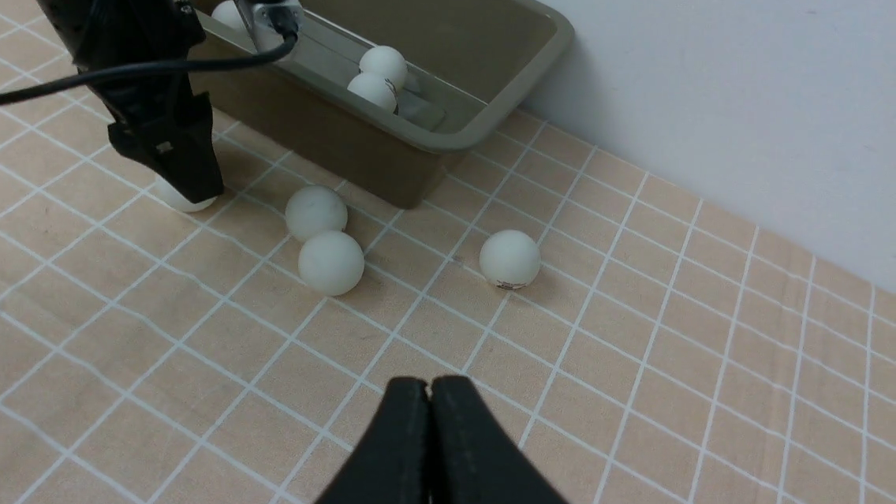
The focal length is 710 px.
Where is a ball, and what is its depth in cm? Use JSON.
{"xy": [508, 255], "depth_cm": 45.6}
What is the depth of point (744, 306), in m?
0.518
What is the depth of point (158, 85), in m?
0.359
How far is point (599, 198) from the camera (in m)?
0.569
